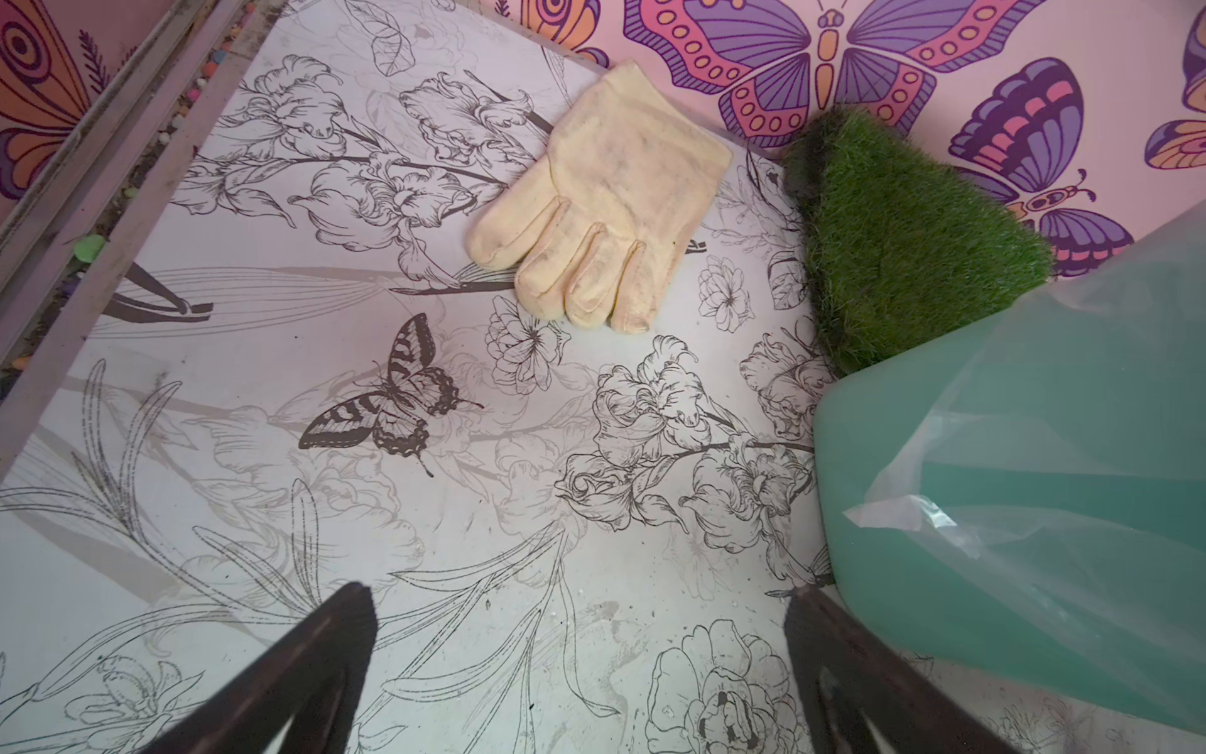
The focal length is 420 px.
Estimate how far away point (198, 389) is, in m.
0.206
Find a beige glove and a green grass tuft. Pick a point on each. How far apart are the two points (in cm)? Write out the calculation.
Beige glove: at (600, 213), depth ≈ 31.8 cm
Green grass tuft: at (923, 257), depth ≈ 41.2 cm
Difference across the image ≈ 32.0 cm
Depth difference = 41.2 - 31.8 = 9.4 cm
Total distance = √(difference across the image² + depth difference²) = √(32.0² + 9.4²) = 33.4 cm
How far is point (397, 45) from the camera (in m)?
0.309
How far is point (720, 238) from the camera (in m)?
0.370
